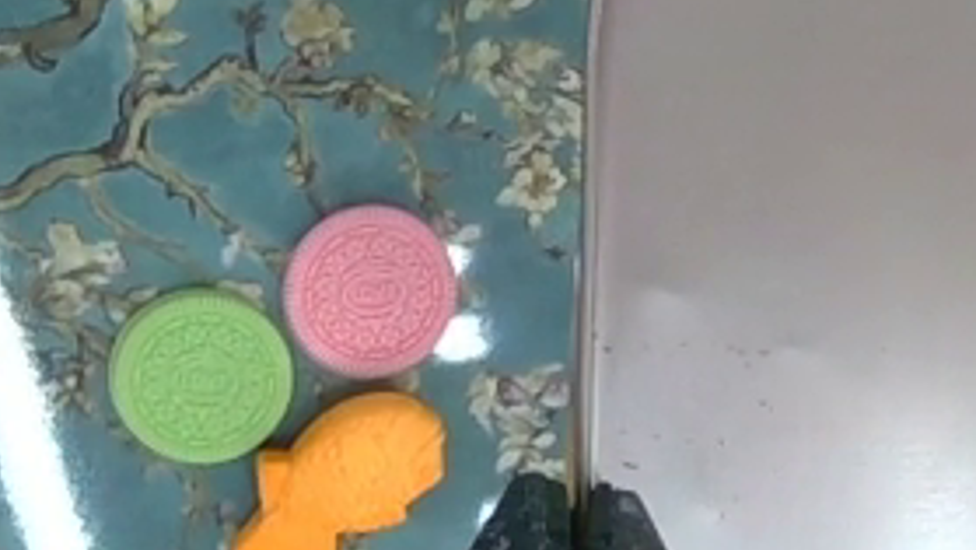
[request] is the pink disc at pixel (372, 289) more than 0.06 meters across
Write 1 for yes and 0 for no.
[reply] 0
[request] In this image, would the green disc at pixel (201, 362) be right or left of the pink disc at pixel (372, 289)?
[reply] Left.
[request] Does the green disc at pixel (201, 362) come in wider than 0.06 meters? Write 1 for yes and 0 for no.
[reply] 0
